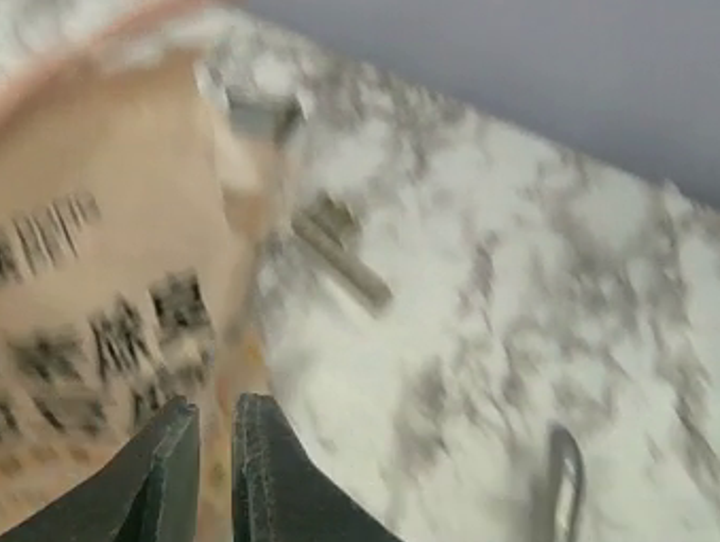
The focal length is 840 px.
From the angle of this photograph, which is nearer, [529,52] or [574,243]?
[574,243]

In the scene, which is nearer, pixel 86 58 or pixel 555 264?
pixel 86 58

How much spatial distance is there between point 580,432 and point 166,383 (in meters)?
0.352

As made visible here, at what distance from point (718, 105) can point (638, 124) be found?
0.065 meters

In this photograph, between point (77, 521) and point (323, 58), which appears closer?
point (77, 521)

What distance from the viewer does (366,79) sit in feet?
2.507

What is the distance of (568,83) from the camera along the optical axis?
77.8 cm

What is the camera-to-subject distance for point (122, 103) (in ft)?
0.811

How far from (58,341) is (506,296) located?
424 millimetres

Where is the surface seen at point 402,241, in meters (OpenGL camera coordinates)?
(0.030, 0.022, -0.628)

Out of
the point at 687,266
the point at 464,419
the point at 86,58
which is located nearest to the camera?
the point at 86,58

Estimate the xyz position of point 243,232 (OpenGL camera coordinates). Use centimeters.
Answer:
(-4.0, 1.3, -28.2)

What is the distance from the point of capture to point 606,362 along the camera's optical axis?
598 millimetres

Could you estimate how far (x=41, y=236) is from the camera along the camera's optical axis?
8.89 inches

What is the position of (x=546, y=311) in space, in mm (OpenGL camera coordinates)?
(132, -29, -616)

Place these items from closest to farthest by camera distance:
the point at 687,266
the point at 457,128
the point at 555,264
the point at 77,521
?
1. the point at 77,521
2. the point at 555,264
3. the point at 687,266
4. the point at 457,128

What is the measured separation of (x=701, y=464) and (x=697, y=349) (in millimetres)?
104

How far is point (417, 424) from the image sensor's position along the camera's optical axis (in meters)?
0.516

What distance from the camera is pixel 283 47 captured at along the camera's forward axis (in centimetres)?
76.6

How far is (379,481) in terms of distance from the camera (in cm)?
48.0

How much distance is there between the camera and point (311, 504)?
0.091 m

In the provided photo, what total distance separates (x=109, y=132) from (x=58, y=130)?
1.7cm

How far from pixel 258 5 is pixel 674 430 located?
54.8cm
